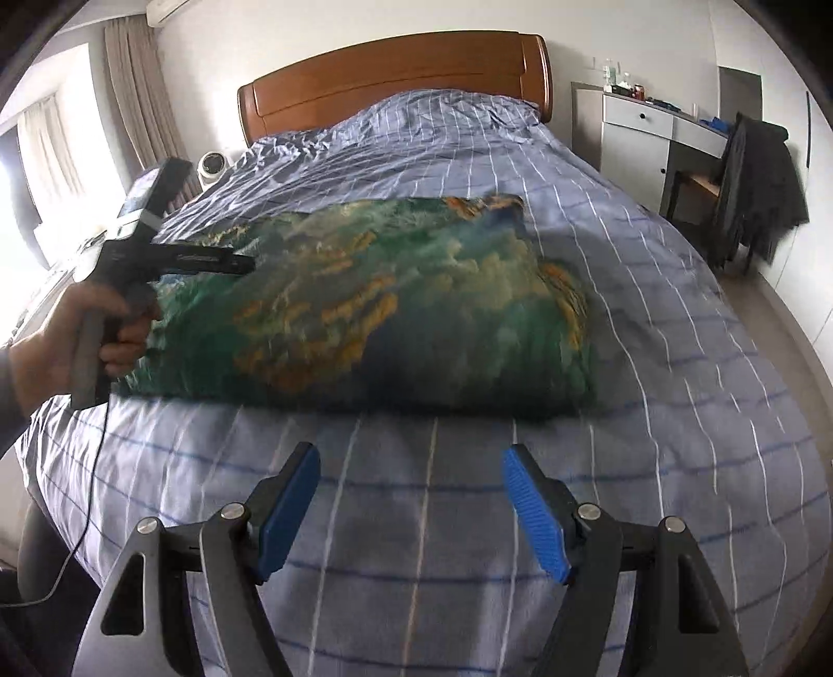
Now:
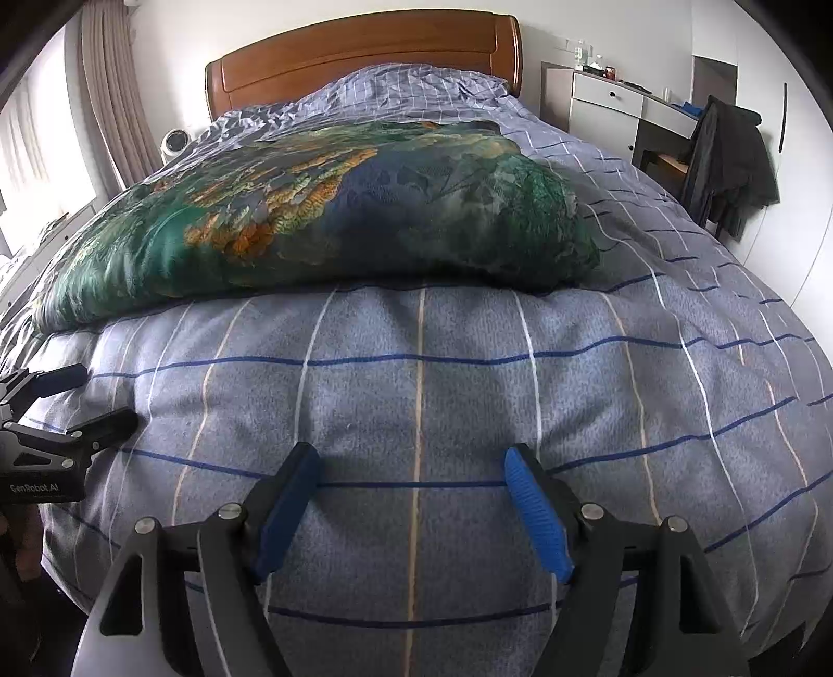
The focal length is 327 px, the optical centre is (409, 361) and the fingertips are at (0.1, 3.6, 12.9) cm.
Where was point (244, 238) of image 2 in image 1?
[288, 378]
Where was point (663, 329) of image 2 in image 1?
[639, 460]
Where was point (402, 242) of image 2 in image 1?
[419, 393]
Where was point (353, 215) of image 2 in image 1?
[377, 375]
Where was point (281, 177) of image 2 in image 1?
[314, 325]
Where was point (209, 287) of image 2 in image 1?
[257, 400]
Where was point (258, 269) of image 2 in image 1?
[300, 399]
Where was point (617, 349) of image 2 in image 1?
[587, 487]
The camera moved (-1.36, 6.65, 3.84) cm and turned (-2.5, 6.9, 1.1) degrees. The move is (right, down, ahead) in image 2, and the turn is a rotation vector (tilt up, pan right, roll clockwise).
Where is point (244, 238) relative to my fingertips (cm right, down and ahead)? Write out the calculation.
Match in image 1: (288, 378)
Lens distortion: too large to triangulate
Depth ≈ 14.4 cm
Right of the camera ≈ -8.5 cm
Down from the camera ≈ -6.3 cm
From the fingertips = (right, down, depth) - fingertips = (-8.5, -6.3, 14.4) - (0.1, 3.6, 12.9) = (-8.6, -9.9, 1.5) cm
Between the fingers? no
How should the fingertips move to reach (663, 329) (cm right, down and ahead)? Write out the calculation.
Match in image 1: (639, 460)
Lens distortion: too large to triangulate
Depth ≈ 13.0 cm
Right of the camera ≈ 13.2 cm
Down from the camera ≈ -1.6 cm
From the fingertips = (right, down, depth) - fingertips = (13.2, -1.6, 13.0) - (0.1, 3.6, 12.9) = (13.1, -5.2, 0.1) cm
Between the fingers? no
